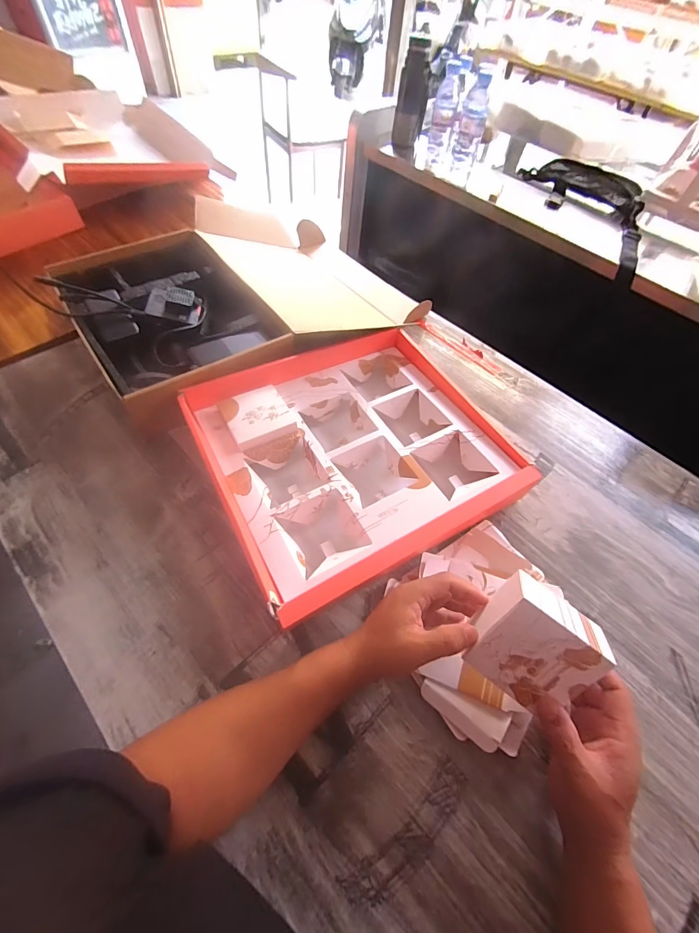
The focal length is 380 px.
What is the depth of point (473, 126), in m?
0.91
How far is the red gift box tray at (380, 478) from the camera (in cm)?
53.6
